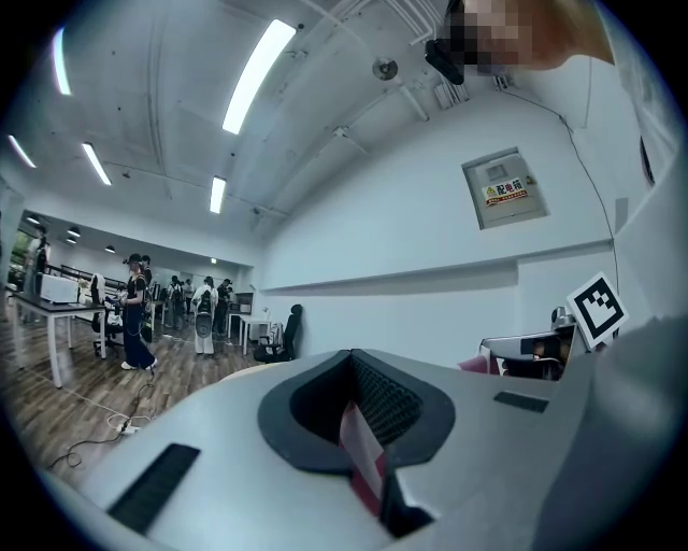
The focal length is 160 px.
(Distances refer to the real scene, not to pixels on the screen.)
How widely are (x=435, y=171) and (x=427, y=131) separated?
0.583 m

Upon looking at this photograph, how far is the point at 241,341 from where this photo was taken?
10.986 feet

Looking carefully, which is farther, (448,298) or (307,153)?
(307,153)

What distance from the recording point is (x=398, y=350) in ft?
4.105

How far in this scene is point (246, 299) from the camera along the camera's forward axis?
189.52 inches

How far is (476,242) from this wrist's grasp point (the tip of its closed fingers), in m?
1.144

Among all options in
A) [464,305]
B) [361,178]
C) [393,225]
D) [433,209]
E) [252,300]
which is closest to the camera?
[464,305]

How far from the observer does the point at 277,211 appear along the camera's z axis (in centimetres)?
321.6

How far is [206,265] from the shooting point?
12.900ft

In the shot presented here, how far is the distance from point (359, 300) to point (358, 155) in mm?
1921

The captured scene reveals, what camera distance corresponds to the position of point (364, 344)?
4.940ft

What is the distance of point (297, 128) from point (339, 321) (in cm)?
254.4

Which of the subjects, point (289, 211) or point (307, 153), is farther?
point (289, 211)

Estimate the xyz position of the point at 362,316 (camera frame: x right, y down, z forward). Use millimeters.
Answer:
(162, 435, 1594)

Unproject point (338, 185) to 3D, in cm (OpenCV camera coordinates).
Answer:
(-12.4, -126.2, 214.1)

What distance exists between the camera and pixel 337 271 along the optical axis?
1.790 meters

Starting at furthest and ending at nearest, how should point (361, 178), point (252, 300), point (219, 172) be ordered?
point (252, 300)
point (219, 172)
point (361, 178)

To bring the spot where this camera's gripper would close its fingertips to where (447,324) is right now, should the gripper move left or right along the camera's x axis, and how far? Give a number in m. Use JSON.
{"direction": "right", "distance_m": 0.714}

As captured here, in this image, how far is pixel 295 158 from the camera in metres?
2.174

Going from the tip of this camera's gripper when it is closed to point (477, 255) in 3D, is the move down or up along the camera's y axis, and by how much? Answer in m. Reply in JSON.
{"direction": "up", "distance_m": 0.168}

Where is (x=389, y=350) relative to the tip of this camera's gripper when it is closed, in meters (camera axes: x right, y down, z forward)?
(0.365, 0.612, 1.197)

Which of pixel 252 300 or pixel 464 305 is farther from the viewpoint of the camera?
pixel 252 300

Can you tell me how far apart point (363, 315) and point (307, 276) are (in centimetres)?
103.2

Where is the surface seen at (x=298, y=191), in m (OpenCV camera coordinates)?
(-0.873, -1.495, 2.666)

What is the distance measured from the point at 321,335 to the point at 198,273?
4.445 meters

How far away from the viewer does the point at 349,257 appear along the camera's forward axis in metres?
1.682

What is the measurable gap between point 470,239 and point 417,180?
2.369 ft
